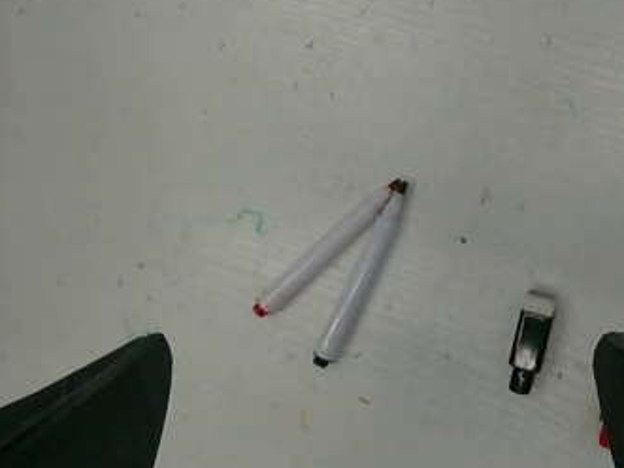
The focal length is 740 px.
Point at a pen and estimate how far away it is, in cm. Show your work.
Pixel: (355, 297)
Edges: (321, 367), (407, 186)
Apparent span = sqrt((407 - 321)**2 + (367 - 186)**2) = 200 px
Actual span ~ 8.7 cm
Distance from the camera = focal length * actual span / apparent span = 740 * 8.7 / 200 = 32.2 cm
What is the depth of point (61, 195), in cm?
36.9
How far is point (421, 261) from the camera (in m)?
0.311
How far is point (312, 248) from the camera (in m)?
0.323
